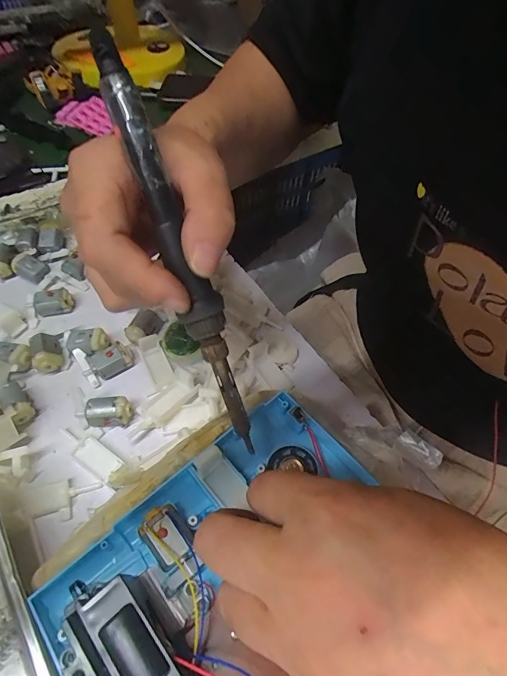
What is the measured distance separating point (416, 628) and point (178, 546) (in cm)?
11.1

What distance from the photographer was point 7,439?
23.8 centimetres

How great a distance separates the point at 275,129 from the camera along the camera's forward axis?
314 mm

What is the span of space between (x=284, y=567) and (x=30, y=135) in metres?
0.552

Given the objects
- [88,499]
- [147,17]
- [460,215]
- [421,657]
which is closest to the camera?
[421,657]

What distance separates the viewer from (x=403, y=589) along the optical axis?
0.113 metres

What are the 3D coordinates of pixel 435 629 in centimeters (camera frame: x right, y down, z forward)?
(5.2, 8.4, 10.9)

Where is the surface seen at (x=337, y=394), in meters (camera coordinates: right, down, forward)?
(0.063, 0.042, 0.284)

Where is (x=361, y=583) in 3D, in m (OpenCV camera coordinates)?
(0.033, 0.074, 0.114)

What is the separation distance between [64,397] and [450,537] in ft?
0.826

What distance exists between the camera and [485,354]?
21.9 cm

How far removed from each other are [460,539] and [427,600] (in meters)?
0.023

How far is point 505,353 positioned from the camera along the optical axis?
20.7 centimetres

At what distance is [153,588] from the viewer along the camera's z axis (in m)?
0.185

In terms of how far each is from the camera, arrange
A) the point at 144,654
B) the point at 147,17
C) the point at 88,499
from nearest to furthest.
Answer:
the point at 144,654 < the point at 88,499 < the point at 147,17

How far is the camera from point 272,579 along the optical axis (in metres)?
0.123

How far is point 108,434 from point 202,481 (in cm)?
9.1

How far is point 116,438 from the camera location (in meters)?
0.259

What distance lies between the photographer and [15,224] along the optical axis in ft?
1.163

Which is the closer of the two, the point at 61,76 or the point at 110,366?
the point at 110,366

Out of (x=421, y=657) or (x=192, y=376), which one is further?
(x=192, y=376)

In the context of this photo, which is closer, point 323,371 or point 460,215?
point 460,215

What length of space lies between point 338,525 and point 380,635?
3.0 centimetres
